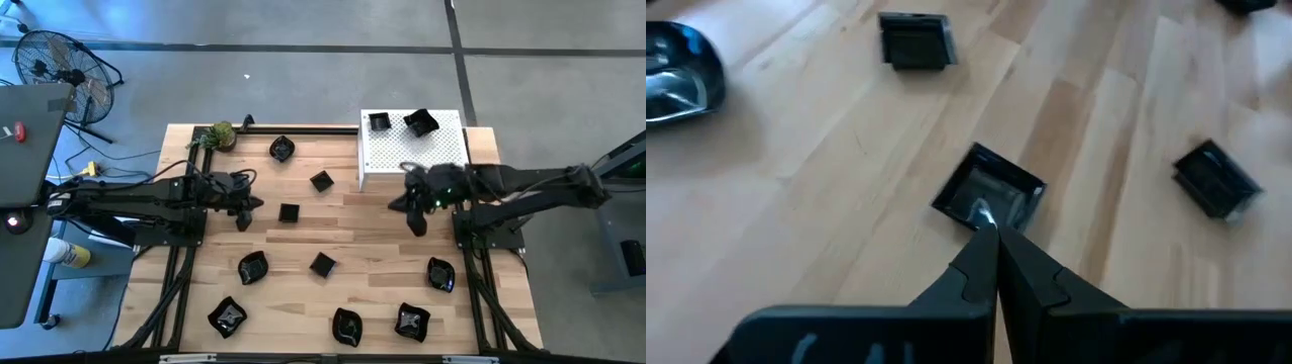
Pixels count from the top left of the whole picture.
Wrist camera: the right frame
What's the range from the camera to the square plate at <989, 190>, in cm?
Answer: approx. 24 cm
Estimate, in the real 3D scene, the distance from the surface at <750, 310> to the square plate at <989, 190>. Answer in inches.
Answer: approx. 6 in
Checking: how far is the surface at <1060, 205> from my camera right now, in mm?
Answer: approx. 250 mm
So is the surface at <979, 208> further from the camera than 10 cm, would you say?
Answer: yep
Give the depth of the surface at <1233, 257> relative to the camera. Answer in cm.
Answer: approx. 26 cm
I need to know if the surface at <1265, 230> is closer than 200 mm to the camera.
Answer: nope
